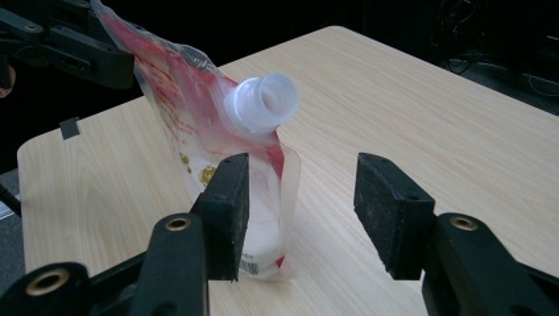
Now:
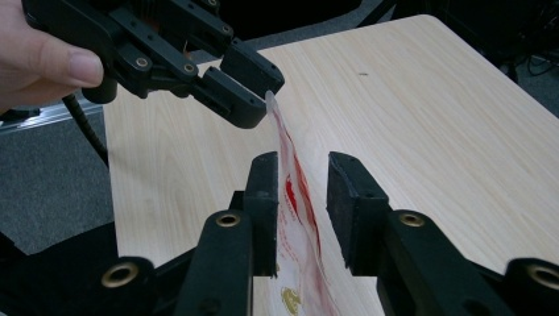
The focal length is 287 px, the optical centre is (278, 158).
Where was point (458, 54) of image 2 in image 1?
[367, 48]
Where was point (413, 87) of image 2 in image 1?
[332, 80]
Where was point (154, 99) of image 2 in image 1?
[76, 142]
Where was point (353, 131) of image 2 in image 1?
[282, 126]
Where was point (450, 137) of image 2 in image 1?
[375, 111]
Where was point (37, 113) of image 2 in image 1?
out of view
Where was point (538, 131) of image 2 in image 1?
[451, 90]
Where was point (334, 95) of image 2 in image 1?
hidden
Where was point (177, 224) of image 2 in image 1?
[101, 255]
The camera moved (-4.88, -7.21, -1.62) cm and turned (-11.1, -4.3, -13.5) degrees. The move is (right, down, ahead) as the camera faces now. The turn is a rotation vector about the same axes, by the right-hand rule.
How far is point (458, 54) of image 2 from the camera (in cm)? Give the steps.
In image 1: (367, 48)
Lens distortion: small
Without the rotation = (367, 48) rotated by (11.1, 4.3, 13.5) degrees = (434, 5)
Shift in y = 5 − 54 = -49 px
Pixels from centre = 5 − 158 = -153 px
Depth = (focal length × move down − pixels from centre × move ahead) / shift = (287 × (-7.21) − (-153) × (-1.62)) / (-49) = (-2069.27 − 247.86) / (-49) = -2317.13 / (-49) = 47.3 cm
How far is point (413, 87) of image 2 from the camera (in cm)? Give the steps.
In image 1: (332, 80)
Lens distortion: small
Without the rotation = (332, 80) rotated by (11.1, 4.3, 13.5) degrees = (385, 34)
Shift in y = 34 − 87 = -53 px
Pixels from centre = 34 − 158 = -124 px
Depth = (focal length × move down − pixels from centre × move ahead) / shift = (287 × (-7.21) − (-124) × (-1.62)) / (-53) = (-2069.27 − 200.88) / (-53) = -2270.15 / (-53) = 42.8 cm
